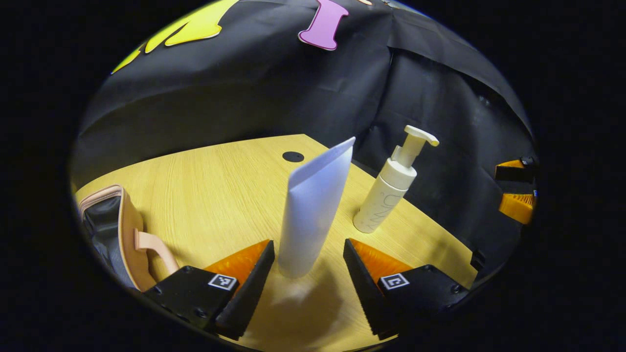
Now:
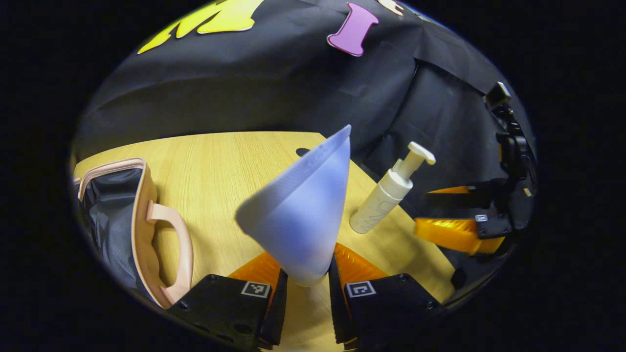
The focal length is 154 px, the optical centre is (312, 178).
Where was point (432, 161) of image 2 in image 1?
[435, 142]
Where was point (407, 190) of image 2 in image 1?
[412, 179]
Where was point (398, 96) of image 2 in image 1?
[378, 86]
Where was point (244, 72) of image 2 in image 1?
[216, 80]
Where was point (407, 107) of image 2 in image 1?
[389, 96]
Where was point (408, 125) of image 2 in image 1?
[393, 113]
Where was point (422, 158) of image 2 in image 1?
[423, 140]
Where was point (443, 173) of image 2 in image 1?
[435, 157]
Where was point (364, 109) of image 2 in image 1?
[346, 104]
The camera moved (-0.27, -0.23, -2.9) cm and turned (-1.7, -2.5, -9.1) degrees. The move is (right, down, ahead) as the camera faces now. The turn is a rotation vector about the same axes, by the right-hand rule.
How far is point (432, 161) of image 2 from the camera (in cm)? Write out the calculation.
In image 1: (435, 142)
Lens distortion: too large to triangulate
Estimated depth ≈ 13.7 cm
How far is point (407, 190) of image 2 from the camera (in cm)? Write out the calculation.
In image 1: (412, 179)
Lens distortion: too large to triangulate
Estimated depth ≈ 18.5 cm
